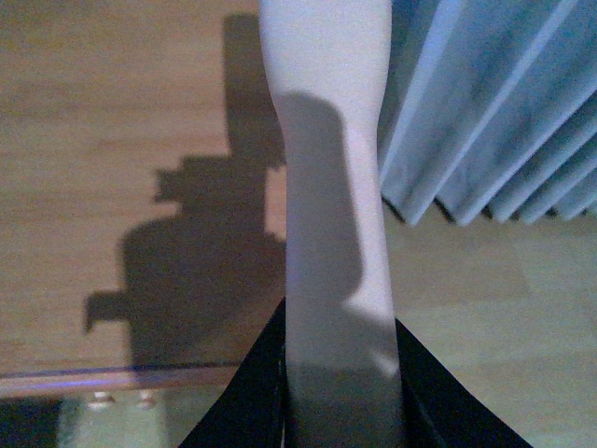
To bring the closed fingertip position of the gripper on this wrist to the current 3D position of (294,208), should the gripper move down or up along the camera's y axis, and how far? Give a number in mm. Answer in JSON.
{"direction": "up", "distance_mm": 27}

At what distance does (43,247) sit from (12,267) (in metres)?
0.022

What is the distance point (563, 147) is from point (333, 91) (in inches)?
28.15

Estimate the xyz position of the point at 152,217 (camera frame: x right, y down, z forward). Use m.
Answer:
(-0.107, -0.008, 0.270)

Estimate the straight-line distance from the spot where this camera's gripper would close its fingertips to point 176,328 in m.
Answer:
0.164

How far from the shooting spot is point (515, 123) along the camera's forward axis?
62.1 centimetres

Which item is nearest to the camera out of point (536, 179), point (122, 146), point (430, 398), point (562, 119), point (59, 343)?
point (430, 398)

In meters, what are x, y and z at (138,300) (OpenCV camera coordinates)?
(-0.105, 0.047, 0.242)

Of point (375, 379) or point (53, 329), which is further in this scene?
point (53, 329)

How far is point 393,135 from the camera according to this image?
22.32 inches

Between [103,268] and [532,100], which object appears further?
[532,100]

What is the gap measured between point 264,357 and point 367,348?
2.1 cm

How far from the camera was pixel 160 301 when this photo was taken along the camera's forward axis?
24.2 centimetres

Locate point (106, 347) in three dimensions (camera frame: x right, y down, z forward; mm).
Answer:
(-118, 74, 227)

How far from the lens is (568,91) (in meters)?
0.522

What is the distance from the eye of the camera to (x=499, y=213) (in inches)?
33.73

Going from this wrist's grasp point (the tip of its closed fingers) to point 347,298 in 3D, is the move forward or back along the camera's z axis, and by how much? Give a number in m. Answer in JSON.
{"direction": "back", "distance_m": 0.024}

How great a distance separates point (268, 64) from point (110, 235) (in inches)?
8.09

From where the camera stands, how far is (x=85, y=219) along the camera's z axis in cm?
26.8

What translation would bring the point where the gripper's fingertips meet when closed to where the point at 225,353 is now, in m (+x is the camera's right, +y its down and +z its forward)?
(-0.053, 0.054, 0.126)

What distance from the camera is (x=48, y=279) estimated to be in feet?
0.806

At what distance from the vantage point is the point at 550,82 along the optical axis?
538mm

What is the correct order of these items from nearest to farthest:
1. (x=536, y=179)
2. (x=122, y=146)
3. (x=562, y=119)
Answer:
(x=122, y=146), (x=562, y=119), (x=536, y=179)

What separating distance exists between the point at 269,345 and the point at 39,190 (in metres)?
0.278

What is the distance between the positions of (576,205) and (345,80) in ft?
3.183

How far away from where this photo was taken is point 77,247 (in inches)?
10.12
